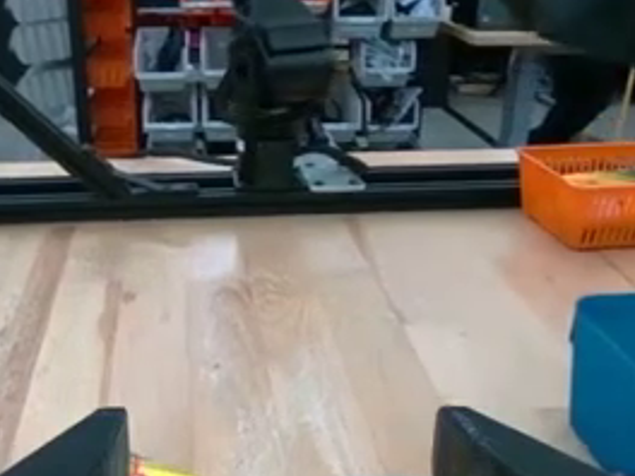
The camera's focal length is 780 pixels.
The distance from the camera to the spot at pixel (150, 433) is 398 millimetres.
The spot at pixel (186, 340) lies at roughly 488 millimetres from the camera.
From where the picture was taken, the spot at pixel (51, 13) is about 2494 millimetres away.
